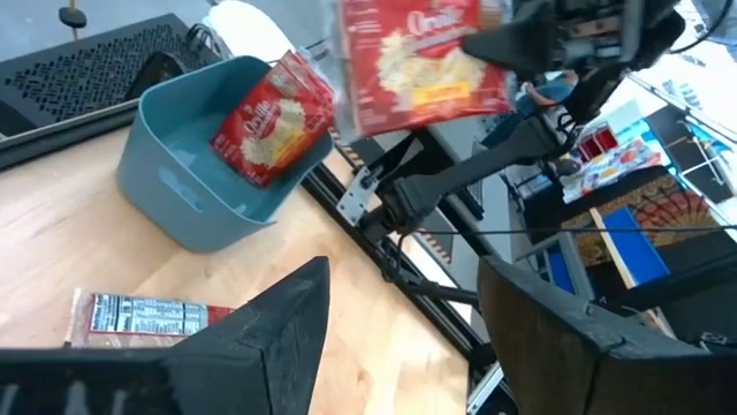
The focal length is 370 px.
Estimate how far from the lens the surface at (460,331) is.
Roughly 800mm
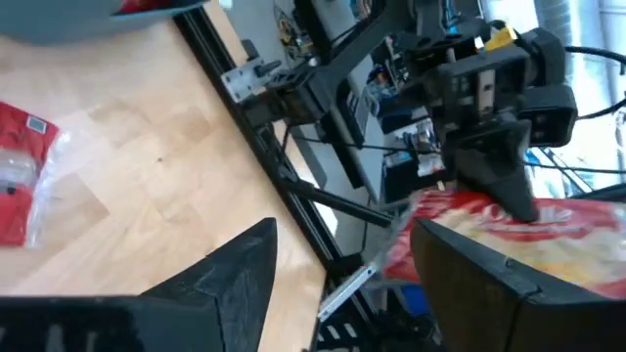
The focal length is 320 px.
Estimate how far from the lens the surface at (540,229) is.
Roughly 212mm
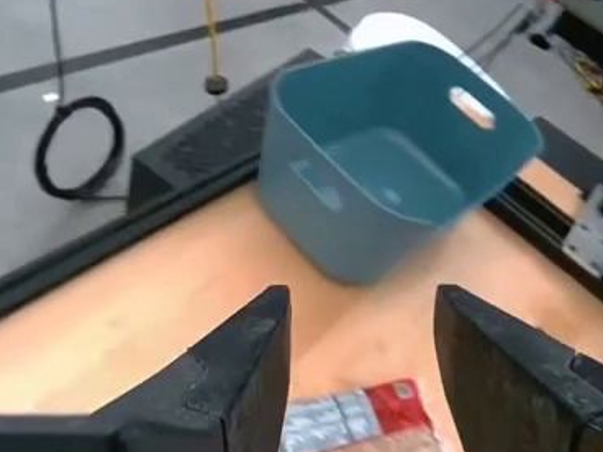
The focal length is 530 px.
Estimate how far from the lens the surface at (248,53) is.
Roughly 2066mm
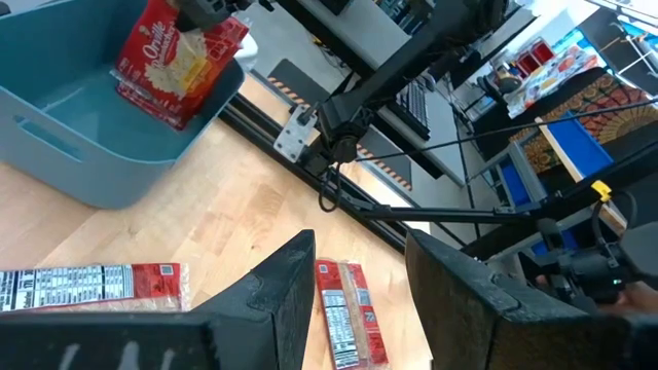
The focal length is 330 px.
Estimate how far from the lens the surface at (233,126) is.
Roughly 580mm
